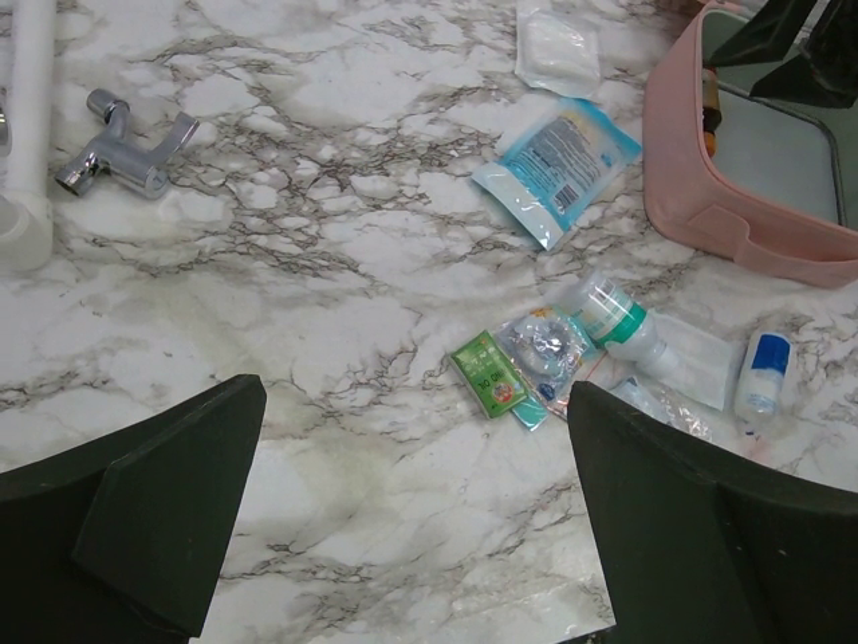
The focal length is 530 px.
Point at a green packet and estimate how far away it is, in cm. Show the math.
Pixel: (487, 369)
Endpoints: (468, 342), (511, 409)
Size in the image = √((511 - 468)² + (409 - 342)²) = 80 px
True size ≈ 5.9 cm
Depth = focal length · true size / size in the image = 530 · 5.9 / 80 = 39.1 cm
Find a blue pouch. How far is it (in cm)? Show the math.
Pixel: (573, 153)
Endpoints: (527, 133), (593, 197)
Size in the image = √((593 - 527)² + (197 - 133)²) = 92 px
True size ≈ 8.6 cm
Depth = focal length · true size / size in the image = 530 · 8.6 / 92 = 49.5 cm
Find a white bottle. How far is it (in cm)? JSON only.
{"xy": [767, 358], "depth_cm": 45.7}
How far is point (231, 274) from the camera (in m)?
0.386
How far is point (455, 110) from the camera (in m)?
0.486
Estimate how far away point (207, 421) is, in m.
0.112
